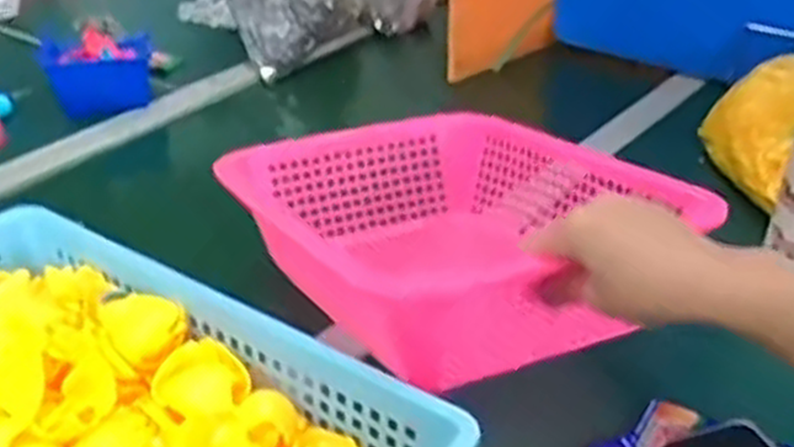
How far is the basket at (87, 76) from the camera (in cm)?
106.6
